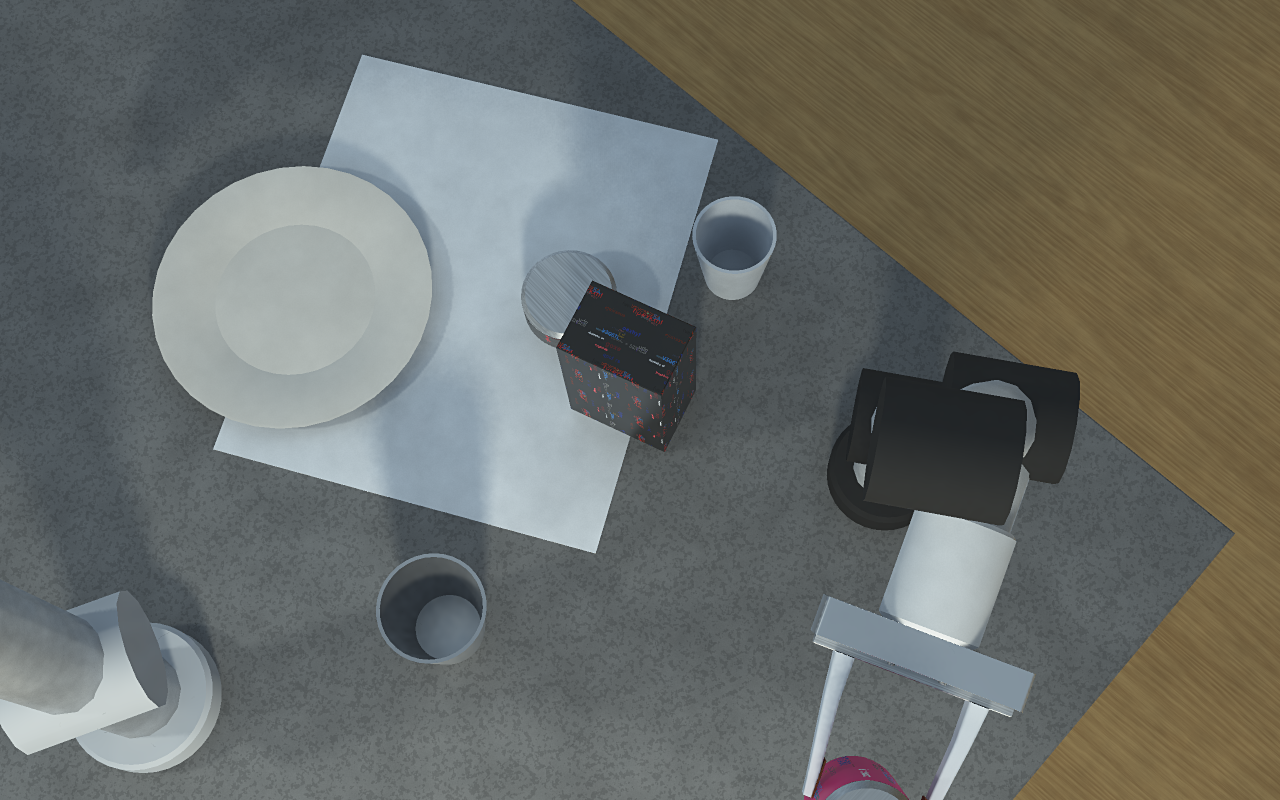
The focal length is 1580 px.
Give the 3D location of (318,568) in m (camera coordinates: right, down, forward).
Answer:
(-0.277, 0.145, 1.360)

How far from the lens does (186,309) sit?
1.43 m

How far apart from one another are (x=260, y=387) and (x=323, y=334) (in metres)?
0.07

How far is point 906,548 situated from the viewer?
1.01 metres

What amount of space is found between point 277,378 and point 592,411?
0.939ft

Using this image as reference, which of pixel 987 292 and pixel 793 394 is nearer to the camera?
pixel 793 394

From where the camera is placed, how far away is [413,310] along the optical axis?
55.69 inches

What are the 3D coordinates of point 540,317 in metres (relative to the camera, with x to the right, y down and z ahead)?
(-0.087, -0.072, 1.385)

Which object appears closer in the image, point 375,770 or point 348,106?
point 375,770

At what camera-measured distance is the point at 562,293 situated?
1.39m

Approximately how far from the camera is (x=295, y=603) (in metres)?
1.35

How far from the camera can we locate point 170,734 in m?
1.28

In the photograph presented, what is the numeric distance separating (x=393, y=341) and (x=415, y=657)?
0.31m

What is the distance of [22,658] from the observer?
3.284ft

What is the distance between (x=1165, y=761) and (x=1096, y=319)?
65.8cm

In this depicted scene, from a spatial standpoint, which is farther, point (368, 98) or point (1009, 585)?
point (368, 98)

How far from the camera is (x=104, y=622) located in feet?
3.73
